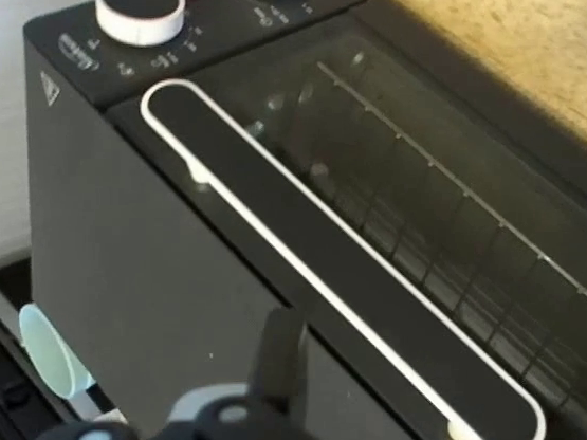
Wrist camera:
[request] depth from camera for the door handle near (346, 267)
[reply] about 28.0 centimeters
[request] the depth at the spot at pixel (475, 151)?
[reply] about 43.2 centimeters
[request] Which is farther away in this picture, the spot at pixel (535, 405) or the spot at pixel (378, 166)?
[reply] the spot at pixel (378, 166)
[request] Report the depth value at the spot at pixel (415, 396).
[reply] about 28.0 centimeters
